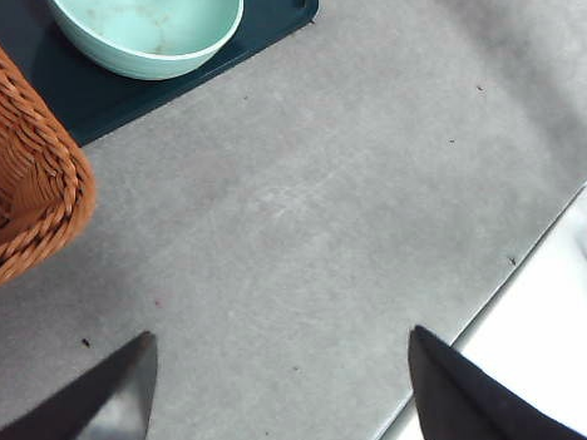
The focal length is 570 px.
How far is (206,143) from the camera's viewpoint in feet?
1.250

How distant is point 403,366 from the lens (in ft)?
1.247

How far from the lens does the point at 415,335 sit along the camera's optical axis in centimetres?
11.7

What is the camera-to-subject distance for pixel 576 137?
1.783ft

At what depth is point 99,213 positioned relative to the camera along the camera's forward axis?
33.5 centimetres

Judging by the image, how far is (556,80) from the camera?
0.563 meters

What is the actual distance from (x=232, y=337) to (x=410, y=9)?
345 mm

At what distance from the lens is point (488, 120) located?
50.3cm

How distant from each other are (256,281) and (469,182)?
210mm

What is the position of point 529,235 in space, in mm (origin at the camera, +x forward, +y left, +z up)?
(471, -194, -12)

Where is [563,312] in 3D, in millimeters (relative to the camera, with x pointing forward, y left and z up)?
(450, -210, -72)

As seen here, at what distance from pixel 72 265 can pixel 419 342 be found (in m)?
0.252

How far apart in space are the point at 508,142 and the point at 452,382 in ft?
1.470

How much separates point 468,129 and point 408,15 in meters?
0.118

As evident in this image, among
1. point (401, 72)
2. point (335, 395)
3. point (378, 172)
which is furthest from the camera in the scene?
point (401, 72)

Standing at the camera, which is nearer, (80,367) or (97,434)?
(97,434)

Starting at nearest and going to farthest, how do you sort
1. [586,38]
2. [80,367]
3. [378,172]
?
1. [80,367]
2. [378,172]
3. [586,38]

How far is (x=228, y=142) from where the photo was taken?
1.275 feet

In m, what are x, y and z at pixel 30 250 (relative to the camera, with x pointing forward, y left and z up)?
(0.255, 0.118, -0.013)

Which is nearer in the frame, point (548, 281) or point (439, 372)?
point (439, 372)

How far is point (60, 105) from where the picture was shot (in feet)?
1.140

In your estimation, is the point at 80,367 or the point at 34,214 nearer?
the point at 34,214

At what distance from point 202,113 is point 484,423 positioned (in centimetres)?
33.4
